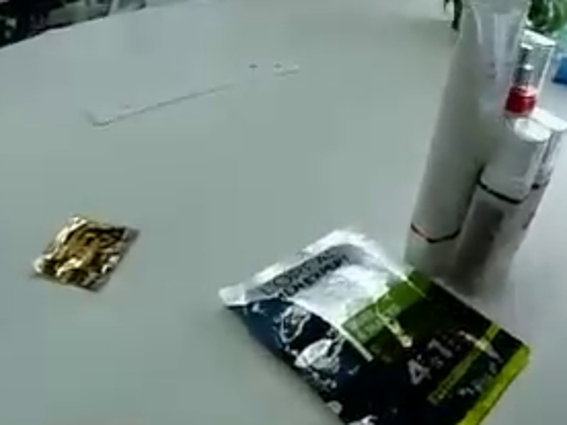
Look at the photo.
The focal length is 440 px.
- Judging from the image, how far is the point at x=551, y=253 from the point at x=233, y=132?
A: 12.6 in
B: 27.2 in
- A
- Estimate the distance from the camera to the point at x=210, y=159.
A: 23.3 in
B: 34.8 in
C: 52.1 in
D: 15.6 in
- D
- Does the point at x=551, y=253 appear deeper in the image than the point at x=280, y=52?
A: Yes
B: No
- B
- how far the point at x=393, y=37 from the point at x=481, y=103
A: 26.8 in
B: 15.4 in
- A
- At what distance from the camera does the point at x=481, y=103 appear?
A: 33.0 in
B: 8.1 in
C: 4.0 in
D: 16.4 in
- B
